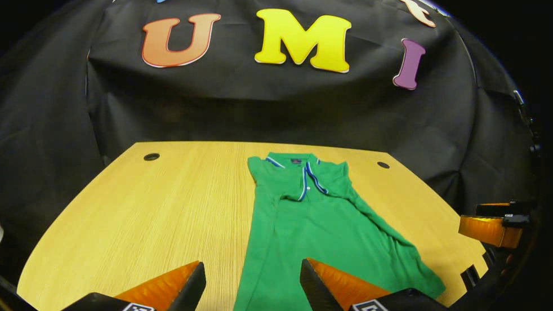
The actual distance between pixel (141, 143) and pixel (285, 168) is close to 0.51m.
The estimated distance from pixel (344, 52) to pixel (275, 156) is 0.48m.
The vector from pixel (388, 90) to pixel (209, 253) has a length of 0.81m.
